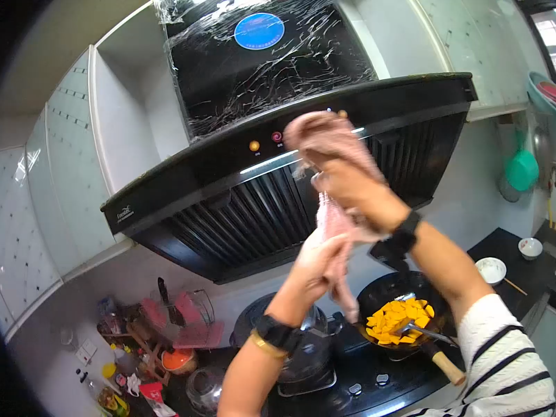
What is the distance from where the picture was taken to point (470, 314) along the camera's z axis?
0.146 meters

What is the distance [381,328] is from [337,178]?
627 millimetres

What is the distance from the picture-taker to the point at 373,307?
68.2 centimetres

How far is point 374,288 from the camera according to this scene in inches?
26.49

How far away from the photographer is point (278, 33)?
0.315 m

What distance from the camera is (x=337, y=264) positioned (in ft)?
0.879

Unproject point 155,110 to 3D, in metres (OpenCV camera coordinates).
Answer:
(-0.499, -0.383, 0.686)

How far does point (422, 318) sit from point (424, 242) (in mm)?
583

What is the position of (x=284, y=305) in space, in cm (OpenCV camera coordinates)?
(0.6, 12.2, 25.0)

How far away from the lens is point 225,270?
0.737 m

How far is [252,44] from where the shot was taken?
0.324m

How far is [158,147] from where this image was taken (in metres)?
0.765

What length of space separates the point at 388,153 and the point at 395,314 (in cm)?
59.8

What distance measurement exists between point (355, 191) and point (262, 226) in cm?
35.9

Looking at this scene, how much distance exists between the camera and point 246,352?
8.90 inches

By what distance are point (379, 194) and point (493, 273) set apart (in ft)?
2.996

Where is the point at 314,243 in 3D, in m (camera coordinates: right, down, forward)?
(0.051, 0.050, 0.294)
